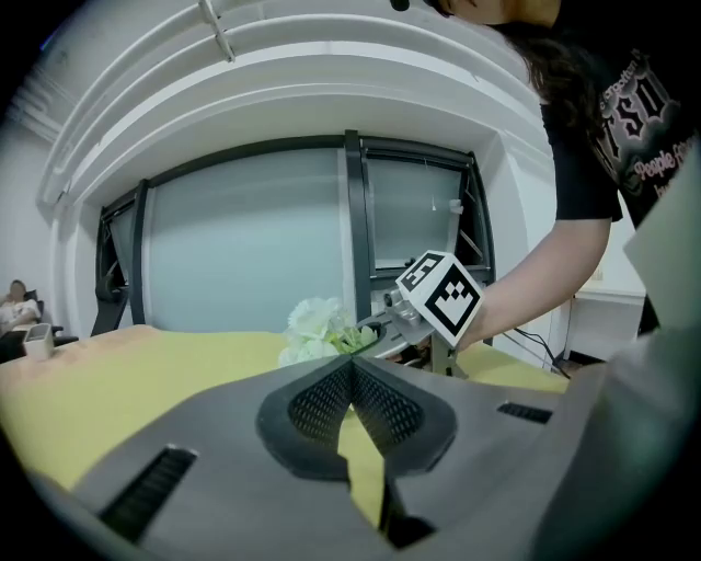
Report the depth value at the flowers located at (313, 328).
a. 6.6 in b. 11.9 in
a. 6.6 in
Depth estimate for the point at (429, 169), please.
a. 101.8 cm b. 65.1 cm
a. 101.8 cm
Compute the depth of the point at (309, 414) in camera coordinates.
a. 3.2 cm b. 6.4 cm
b. 6.4 cm
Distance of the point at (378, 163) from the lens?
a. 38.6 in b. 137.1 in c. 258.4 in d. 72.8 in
a. 38.6 in
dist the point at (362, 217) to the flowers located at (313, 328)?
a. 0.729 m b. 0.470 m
a. 0.729 m
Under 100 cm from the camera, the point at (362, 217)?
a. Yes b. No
a. Yes
